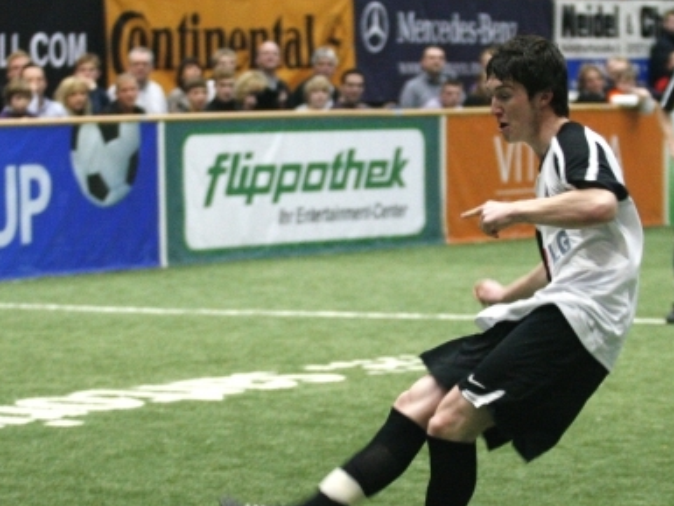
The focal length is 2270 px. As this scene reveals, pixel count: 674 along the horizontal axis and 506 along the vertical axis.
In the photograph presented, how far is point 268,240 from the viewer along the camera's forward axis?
770 inches

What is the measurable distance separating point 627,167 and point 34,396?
12.6 meters

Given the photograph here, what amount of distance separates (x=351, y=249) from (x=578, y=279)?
45.2ft

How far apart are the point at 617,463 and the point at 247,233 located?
34.0ft

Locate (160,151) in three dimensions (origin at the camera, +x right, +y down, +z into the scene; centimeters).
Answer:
(-145, -84, 1869)

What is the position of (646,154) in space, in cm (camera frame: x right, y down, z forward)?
(319, -101, 2348)

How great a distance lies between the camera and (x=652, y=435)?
32.9ft

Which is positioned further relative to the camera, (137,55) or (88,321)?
(137,55)

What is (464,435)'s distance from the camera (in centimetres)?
646

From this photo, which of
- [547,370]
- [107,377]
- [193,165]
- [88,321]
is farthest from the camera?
[193,165]

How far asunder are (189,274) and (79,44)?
3.91m

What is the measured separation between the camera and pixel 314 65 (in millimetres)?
22700

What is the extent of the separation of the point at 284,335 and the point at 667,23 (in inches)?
573

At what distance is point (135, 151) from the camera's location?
60.8 feet

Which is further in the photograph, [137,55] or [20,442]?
[137,55]

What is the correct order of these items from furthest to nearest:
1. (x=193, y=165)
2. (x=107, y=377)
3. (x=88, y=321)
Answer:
(x=193, y=165) → (x=88, y=321) → (x=107, y=377)

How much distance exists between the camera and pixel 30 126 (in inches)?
695

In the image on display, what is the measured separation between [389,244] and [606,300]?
559 inches

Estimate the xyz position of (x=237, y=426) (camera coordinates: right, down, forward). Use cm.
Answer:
(-45, 79, 1029)

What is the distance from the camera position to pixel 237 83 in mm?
20683

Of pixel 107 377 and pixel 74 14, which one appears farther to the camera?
pixel 74 14

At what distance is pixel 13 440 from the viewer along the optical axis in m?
9.94

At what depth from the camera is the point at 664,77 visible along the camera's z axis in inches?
1051
